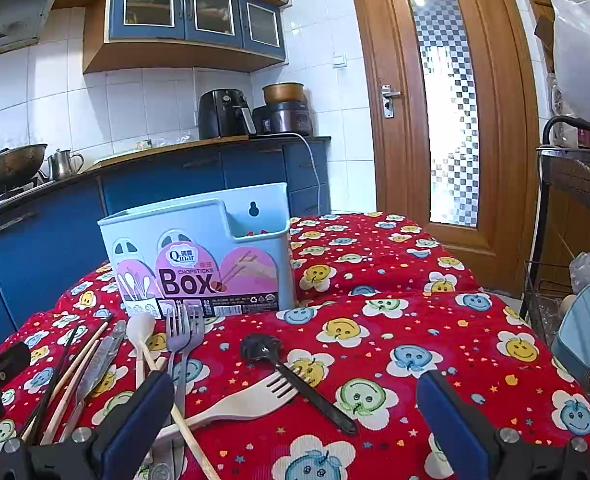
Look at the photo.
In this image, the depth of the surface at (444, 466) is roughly 9 cm.
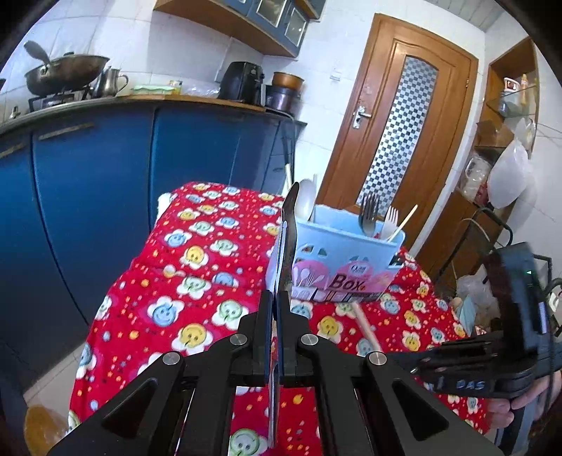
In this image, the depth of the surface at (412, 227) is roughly 143 cm.
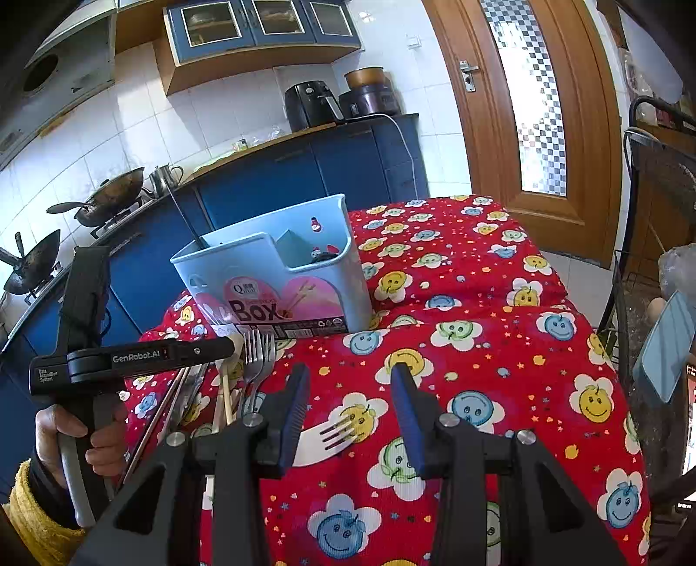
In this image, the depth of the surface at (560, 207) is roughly 97 cm.
